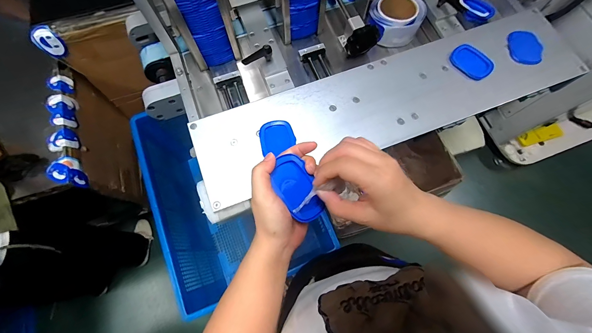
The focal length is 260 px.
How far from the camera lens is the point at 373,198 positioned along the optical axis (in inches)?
9.61

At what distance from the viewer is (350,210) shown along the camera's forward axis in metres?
0.26

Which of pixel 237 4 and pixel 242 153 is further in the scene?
pixel 237 4

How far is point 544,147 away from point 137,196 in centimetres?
200.5

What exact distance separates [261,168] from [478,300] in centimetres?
23.4

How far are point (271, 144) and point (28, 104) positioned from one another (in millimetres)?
993

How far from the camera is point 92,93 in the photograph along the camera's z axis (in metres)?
0.92

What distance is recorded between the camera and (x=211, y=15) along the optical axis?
47.3 cm

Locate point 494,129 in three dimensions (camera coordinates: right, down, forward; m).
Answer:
(1.062, -0.196, 1.396)

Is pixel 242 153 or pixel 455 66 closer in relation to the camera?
pixel 242 153

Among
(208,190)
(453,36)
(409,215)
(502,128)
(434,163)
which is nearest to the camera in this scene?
(409,215)

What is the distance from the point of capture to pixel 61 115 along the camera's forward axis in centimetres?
76.9

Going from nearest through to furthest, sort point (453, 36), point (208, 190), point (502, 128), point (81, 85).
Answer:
point (208, 190), point (453, 36), point (81, 85), point (502, 128)

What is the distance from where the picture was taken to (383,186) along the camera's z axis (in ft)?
0.78

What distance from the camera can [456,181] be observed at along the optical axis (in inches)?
41.72

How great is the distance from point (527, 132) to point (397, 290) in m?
1.61

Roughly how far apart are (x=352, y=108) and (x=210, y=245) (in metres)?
0.89

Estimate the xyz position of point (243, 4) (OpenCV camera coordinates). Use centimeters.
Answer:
(-11.3, -34.7, 56.0)

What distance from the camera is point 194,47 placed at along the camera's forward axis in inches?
20.30

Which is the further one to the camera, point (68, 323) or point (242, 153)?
point (68, 323)

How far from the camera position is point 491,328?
0.670ft

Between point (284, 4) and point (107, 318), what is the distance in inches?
60.80

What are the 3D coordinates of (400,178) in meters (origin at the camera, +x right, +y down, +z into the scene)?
(0.100, 0.012, 0.250)
